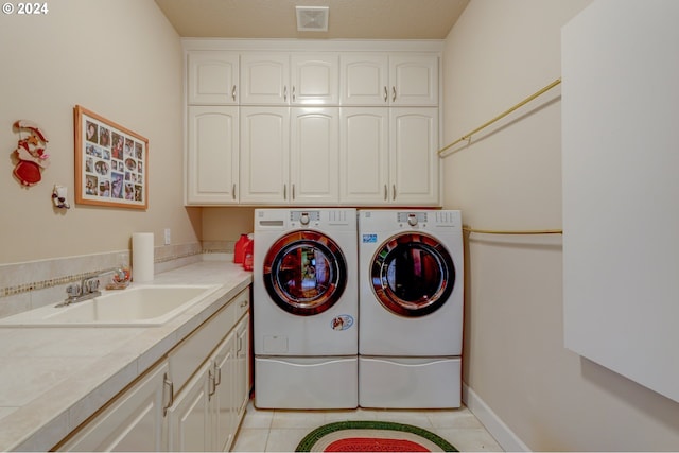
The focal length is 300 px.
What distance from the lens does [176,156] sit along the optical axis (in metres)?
2.38

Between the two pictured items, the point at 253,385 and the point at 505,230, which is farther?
the point at 253,385

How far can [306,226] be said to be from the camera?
78.5 inches

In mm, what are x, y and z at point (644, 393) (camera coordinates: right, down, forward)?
(938, 512, 931)

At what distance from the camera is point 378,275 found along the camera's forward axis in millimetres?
1995

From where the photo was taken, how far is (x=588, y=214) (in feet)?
3.47

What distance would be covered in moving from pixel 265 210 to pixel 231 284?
0.58 metres

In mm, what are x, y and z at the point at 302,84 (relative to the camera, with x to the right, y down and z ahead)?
(-303, -1178, 2510)

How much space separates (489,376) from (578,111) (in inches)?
59.1

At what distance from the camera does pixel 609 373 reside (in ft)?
3.45

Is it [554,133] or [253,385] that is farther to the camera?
[253,385]

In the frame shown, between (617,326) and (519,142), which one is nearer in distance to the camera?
(617,326)

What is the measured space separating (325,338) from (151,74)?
82.5 inches

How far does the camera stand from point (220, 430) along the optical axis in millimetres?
1402

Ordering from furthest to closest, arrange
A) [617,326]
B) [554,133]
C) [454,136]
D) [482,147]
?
[454,136] → [482,147] → [554,133] → [617,326]

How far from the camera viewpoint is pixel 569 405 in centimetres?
124

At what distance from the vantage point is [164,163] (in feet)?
7.24

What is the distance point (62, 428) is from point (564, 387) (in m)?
1.63

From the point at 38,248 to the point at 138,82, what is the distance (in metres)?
1.17

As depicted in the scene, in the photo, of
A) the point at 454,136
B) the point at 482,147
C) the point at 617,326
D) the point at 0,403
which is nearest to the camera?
the point at 0,403

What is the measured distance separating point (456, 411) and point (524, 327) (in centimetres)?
91

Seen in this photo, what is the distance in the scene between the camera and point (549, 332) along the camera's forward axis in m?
1.35

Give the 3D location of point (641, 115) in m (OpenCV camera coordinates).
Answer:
(0.88, -0.32, 0.88)
